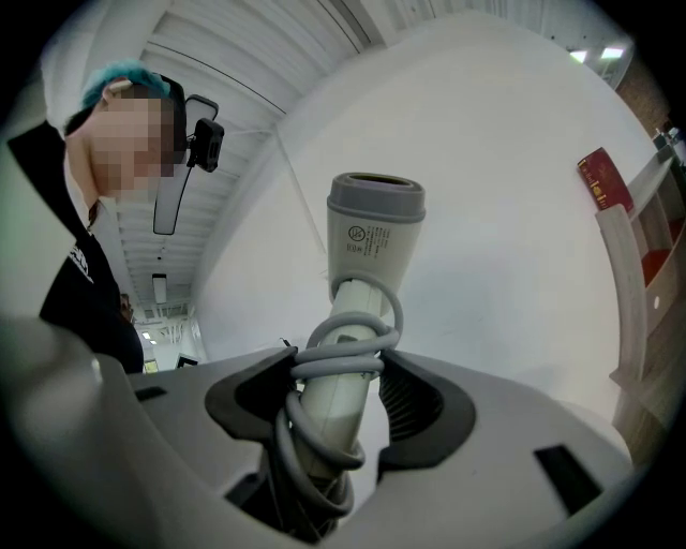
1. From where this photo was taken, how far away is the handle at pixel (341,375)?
Approx. 0.079 meters.
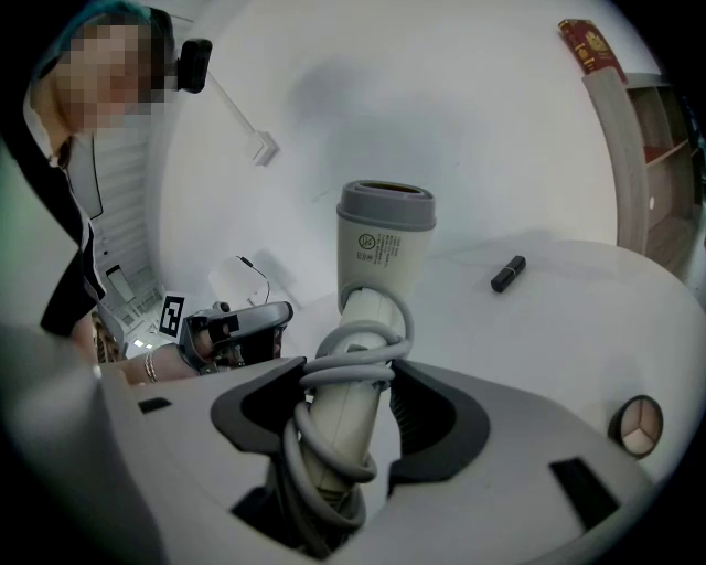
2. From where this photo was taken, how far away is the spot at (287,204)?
Approx. 0.535 meters.
